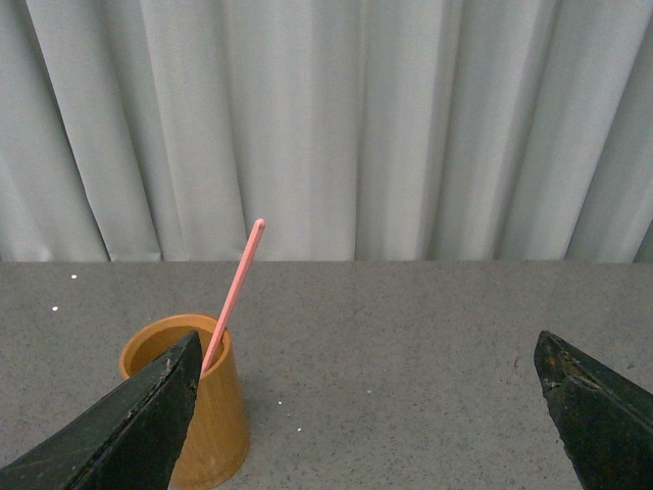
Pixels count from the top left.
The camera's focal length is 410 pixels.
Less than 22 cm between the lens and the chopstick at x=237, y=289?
No
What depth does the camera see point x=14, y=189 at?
58.9 cm
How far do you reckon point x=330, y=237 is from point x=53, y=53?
42.4 cm
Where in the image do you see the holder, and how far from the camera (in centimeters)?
x=210, y=409, 30.3 cm
